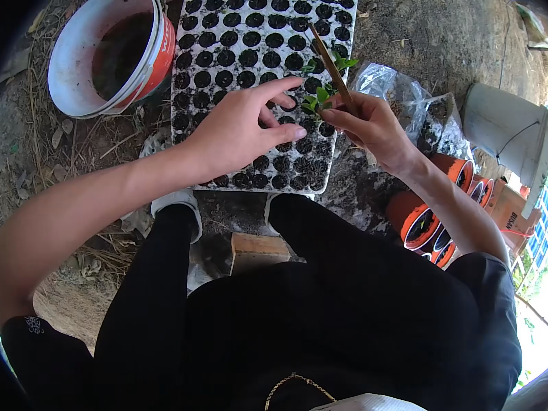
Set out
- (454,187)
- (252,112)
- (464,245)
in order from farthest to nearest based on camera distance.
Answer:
(464,245) > (454,187) > (252,112)

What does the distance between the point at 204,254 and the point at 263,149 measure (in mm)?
467

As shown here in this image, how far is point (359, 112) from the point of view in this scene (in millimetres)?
248

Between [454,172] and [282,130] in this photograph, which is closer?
[282,130]

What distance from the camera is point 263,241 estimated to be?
58.8 cm

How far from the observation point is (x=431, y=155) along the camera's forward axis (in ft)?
1.850

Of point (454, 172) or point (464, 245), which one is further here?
point (454, 172)

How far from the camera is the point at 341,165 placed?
1.742ft

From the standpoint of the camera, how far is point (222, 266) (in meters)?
0.639

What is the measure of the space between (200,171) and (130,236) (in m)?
0.463

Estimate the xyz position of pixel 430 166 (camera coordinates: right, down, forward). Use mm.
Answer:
(202, -53, 216)

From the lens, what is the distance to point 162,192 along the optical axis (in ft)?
0.557

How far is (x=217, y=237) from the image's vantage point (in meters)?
0.581

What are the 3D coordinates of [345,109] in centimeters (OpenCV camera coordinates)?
(9.2, -12.8, 24.5)

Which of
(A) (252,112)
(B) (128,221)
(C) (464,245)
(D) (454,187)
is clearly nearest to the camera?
(A) (252,112)

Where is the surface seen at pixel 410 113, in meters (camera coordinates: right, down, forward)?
(0.360, -0.254, 0.442)

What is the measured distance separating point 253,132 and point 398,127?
0.575ft

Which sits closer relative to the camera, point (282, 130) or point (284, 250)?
point (282, 130)

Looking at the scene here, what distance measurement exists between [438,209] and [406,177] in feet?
0.243

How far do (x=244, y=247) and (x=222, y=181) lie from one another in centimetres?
23.0

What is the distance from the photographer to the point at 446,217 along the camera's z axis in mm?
238

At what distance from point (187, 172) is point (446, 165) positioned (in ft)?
2.725

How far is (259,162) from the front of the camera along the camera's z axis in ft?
1.161
